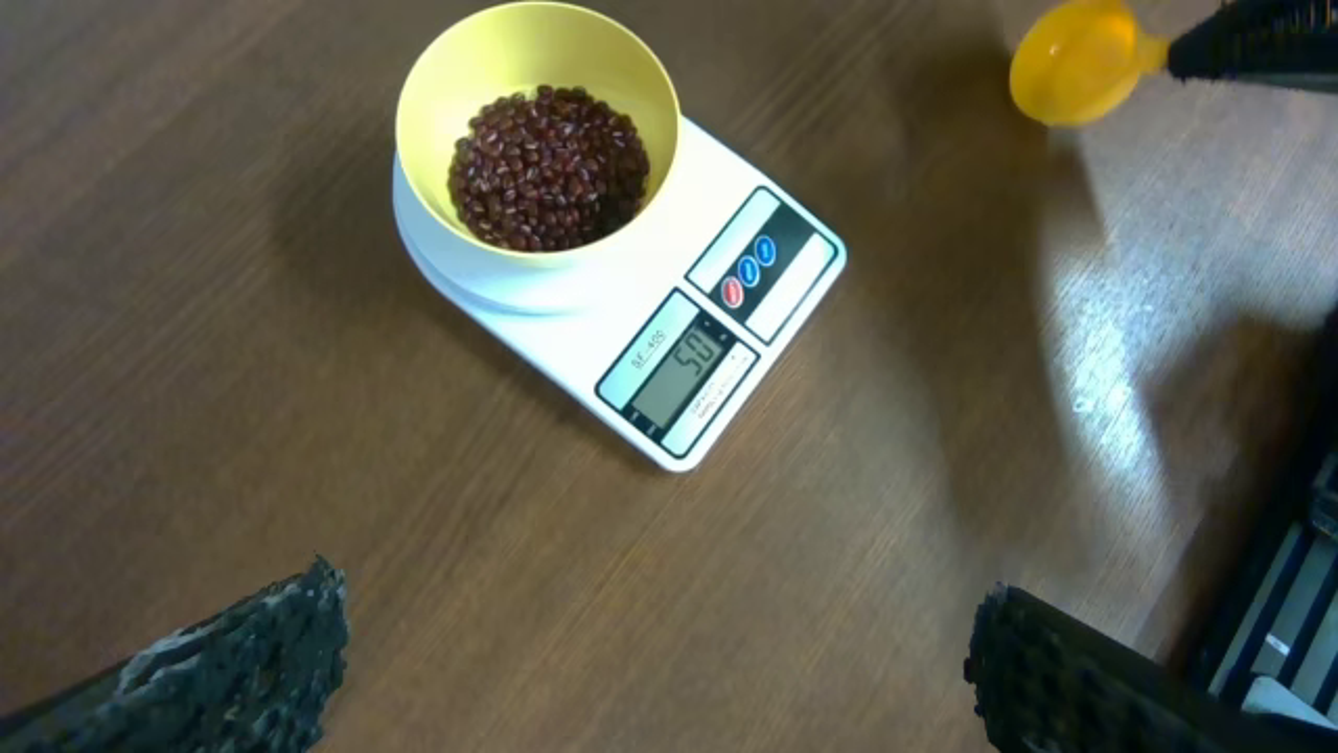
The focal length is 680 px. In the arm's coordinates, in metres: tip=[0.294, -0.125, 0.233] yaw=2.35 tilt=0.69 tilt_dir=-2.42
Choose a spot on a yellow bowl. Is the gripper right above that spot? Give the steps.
Yellow bowl: pixel (523, 44)
Going straight down, the gripper lands at: (645, 562)
Offset right in the picture ≈ -0.061 m
Offset up in the picture ≈ 0.233 m
Picture right, in the arm's axes = (cos(yaw), sin(yaw)) = (cos(2.35), sin(2.35)) = (-0.703, 0.711)
Picture up, in the arm's axes = (-sin(yaw), cos(yaw)) = (-0.711, -0.703)
Move = offset right × picture right + offset up × picture up = -0.061 × (-0.703, 0.711) + 0.233 × (-0.711, -0.703) = (-0.123, -0.207) m
Target = tip + move = (0.294, -0.125) + (-0.123, -0.207) = (0.171, -0.332) m
Distance to move = √((-0.123)² + (-0.207)²) = 0.241 m
Lined up (within 0.02 m)? 0.241 ≥ 0.02, so no
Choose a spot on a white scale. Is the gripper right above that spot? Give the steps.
White scale: pixel (657, 327)
Going straight down, the gripper lands at: (645, 562)
Offset right in the picture ≈ 0.004 m
Offset up in the picture ≈ 0.112 m
Picture right, in the arm's axes = (cos(yaw), sin(yaw)) = (cos(2.35), sin(2.35)) = (-0.703, 0.711)
Picture up, in the arm's axes = (-sin(yaw), cos(yaw)) = (-0.711, -0.703)
Move = offset right × picture right + offset up × picture up = 0.004 × (-0.703, 0.711) + 0.112 × (-0.711, -0.703) = (-0.082, -0.076) m
Target = tip + move = (0.294, -0.125) + (-0.082, -0.076) = (0.212, -0.201) m
Distance to move = √((-0.082)² + (-0.076)²) = 0.112 m
Lined up (within 0.02 m)? 0.112 ≥ 0.02, so no
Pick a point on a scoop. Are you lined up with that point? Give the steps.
Scoop: pixel (1083, 55)
Going straight down, the gripper lands at: (645, 562)
Offset right in the picture ≈ 0.225 m
Offset up in the picture ≈ 0.257 m
Picture right, in the arm's axes = (cos(yaw), sin(yaw)) = (cos(2.35), sin(2.35)) = (-0.703, 0.711)
Picture up, in the arm's axes = (-sin(yaw), cos(yaw)) = (-0.711, -0.703)
Move = offset right × picture right + offset up × picture up = 0.225 × (-0.703, 0.711) + 0.257 × (-0.711, -0.703) = (-0.341, -0.021) m
Target = tip + move = (0.294, -0.125) + (-0.341, -0.021) = (-0.047, -0.146) m
Distance to move = √((-0.341)² + (-0.021)²) = 0.342 m
Lined up (within 0.02 m)? 0.342 ≥ 0.02, so no
